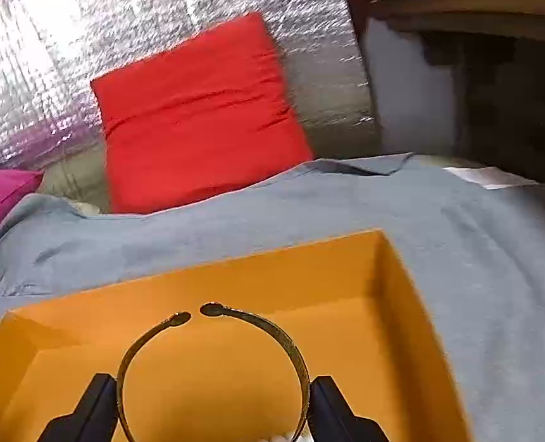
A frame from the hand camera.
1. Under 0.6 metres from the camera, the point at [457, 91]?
no
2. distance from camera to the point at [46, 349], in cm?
roughly 34.2 centimetres
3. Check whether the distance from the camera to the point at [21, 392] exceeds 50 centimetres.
no
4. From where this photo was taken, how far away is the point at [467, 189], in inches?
roughly 16.9 inches
